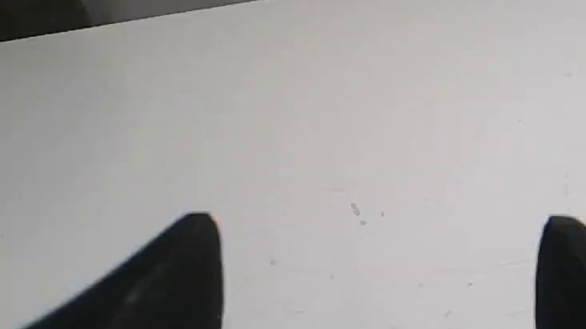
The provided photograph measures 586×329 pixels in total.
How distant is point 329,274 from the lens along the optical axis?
370mm

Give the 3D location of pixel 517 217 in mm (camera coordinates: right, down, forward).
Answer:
(121, 29, 381)

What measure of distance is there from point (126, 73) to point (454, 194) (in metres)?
0.305

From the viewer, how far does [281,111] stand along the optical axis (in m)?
0.508

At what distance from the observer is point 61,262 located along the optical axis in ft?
1.341

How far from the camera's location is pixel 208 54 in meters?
0.597

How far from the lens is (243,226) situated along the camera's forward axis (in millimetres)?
410

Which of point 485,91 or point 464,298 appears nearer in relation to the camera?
point 464,298

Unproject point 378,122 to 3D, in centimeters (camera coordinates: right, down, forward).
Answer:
(5.7, -2.8, 47.8)

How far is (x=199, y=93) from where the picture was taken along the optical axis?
546mm

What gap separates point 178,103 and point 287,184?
0.140 m

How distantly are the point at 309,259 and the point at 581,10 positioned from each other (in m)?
0.351

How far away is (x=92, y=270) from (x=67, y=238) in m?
0.037

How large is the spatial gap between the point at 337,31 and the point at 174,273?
522mm

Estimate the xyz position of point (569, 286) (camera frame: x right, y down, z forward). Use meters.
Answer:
(0.039, 0.017, 0.100)

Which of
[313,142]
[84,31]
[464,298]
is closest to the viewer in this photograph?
[464,298]

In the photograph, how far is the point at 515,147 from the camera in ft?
1.415

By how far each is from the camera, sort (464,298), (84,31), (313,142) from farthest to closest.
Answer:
(84,31), (313,142), (464,298)

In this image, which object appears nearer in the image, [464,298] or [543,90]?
[464,298]

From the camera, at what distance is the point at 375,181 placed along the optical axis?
0.425m

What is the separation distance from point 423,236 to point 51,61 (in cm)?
38.5

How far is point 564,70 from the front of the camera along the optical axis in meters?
0.497
